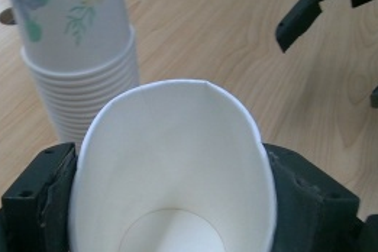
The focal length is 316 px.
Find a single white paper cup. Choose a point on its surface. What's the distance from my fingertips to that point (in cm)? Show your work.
Where the fingertips would meet: pixel (174, 176), depth ≈ 11.2 cm
Single white paper cup: pixel (173, 207), depth ≈ 15.2 cm
Ahead = object depth - fingertip depth = 15.2 - 11.2 = 4.0 cm
Right of the fingertips ≈ 0.3 cm
Down from the fingertips ≈ 1.6 cm
Total distance = sqrt(ahead^2 + right^2 + down^2) = sqrt(4.0^2 + 0.3^2 + 1.6^2) = 4.3 cm
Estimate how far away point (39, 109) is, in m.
0.31
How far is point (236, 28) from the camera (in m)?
0.38
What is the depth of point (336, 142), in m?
0.27
